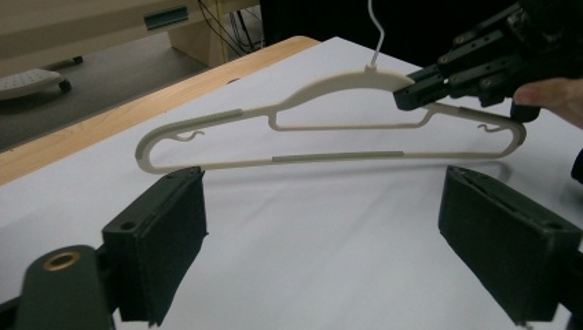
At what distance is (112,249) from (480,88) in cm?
26.5

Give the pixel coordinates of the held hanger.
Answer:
(341, 83)

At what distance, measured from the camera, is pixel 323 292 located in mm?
243

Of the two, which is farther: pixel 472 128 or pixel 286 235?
pixel 472 128

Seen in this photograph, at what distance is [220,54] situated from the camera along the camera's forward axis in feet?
5.561

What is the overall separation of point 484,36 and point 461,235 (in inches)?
9.36

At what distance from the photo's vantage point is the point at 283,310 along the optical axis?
23.2cm

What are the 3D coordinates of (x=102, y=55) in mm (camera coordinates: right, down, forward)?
(-1226, -707, 1914)

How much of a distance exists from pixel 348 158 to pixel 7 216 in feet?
1.167

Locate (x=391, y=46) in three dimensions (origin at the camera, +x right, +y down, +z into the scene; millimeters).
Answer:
(367, -441, 1100)

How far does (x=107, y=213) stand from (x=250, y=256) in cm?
15.3

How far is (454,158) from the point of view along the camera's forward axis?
35.8cm

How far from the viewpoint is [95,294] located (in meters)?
0.051

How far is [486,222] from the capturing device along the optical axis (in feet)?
0.254

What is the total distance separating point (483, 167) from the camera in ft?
1.151

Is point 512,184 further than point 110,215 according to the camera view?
Yes

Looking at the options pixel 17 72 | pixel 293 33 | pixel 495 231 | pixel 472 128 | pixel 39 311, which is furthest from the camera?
pixel 293 33

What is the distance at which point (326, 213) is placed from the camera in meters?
0.300
